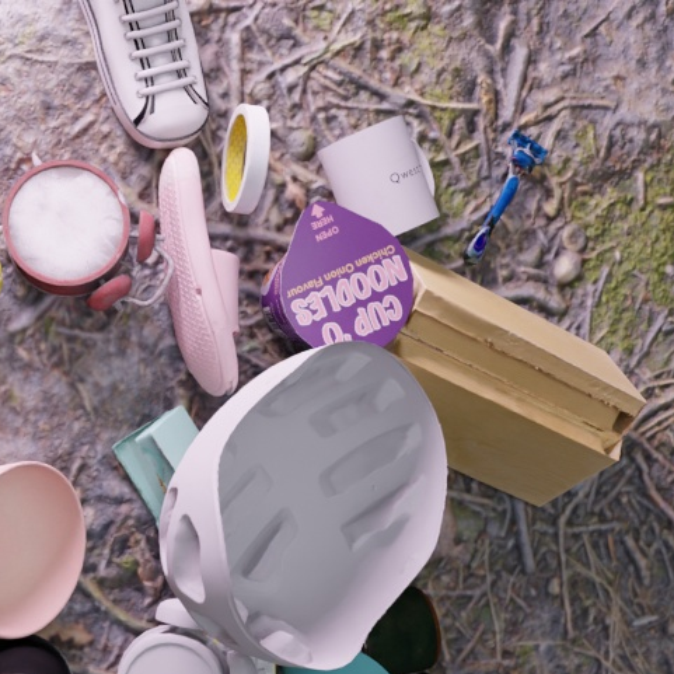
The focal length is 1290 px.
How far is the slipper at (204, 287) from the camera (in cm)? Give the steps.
Edge pixels: (188, 148), (211, 396)
Real size across the line of sight ~ 22.1 cm
Size in the image = sqrt((211 - 188)**2 + (396 - 148)**2) = 249 px
Distance = focal length * real size / size in the image = 1290 * 22.1 / 249 = 114.5 cm
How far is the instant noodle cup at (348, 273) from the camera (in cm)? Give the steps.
Edge pixels: (263, 290), (415, 290)
Real size across the line of sight ~ 13.6 cm
Size in the image = 415 - 263 = 152 px
Distance = focal length * real size / size in the image = 1290 * 13.6 / 152 = 115.4 cm
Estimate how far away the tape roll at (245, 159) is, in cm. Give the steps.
Edge pixels: (251, 104), (239, 214)
Real size across the line of sight ~ 9.9 cm
Size in the image = sqrt((251 - 239)**2 + (214 - 104)**2) = 111 px
Distance = focal length * real size / size in the image = 1290 * 9.9 / 111 = 115.1 cm
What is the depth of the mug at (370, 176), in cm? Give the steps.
Edge pixels: (359, 130), (403, 233)
Real size across the line of sight ~ 10.4 cm
Size in the image = sqrt((403 - 359)**2 + (233 - 130)**2) = 112 px
Distance = focal length * real size / size in the image = 1290 * 10.4 / 112 = 119.8 cm
